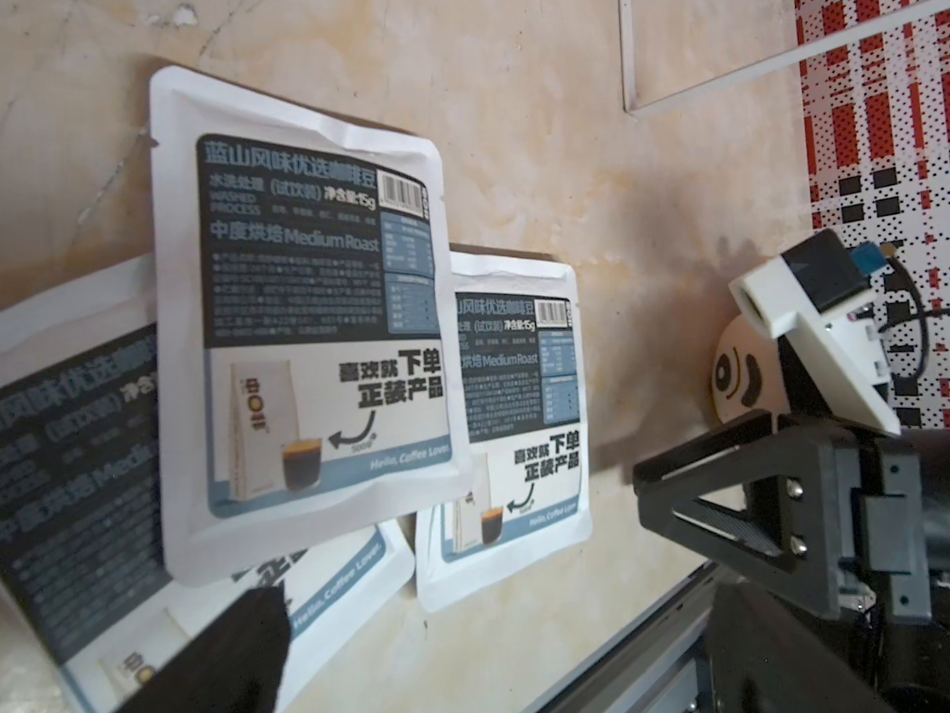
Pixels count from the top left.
**Question:** How far must the end effector move forward until its tips are level with the white pouch at (314, 434)?
**Answer:** about 5.8 centimeters

**Question:** Is the closest approach of the TCP's axis to the white pouch at (314, 434) within 3.2 centimeters? (yes/no)
**Answer:** no

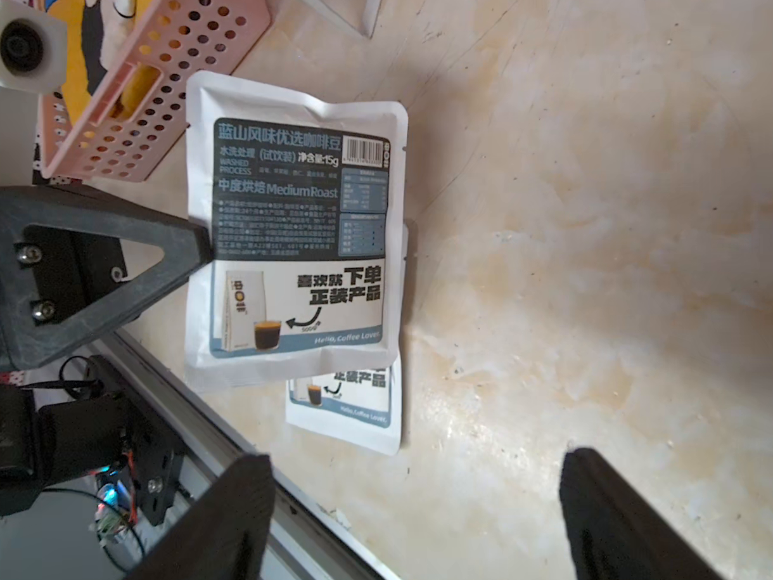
**Question:** How far must the end effector move forward until its tips are level with the pink basket at (206, 18)?
**Answer:** about 30.3 centimeters

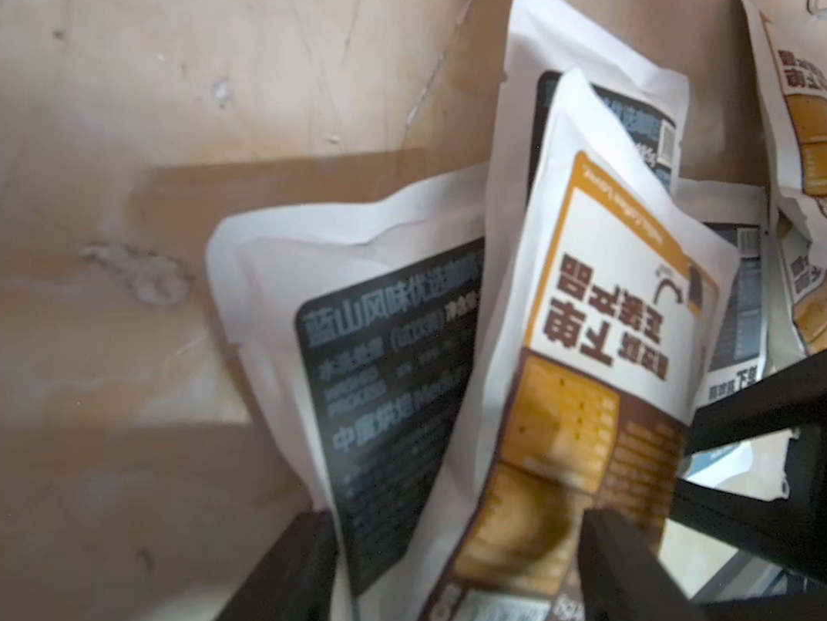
**Question:** How far must the end effector move forward until its tips are level with the white pouch at (600, 334)?
**Answer:** about 2.6 centimeters

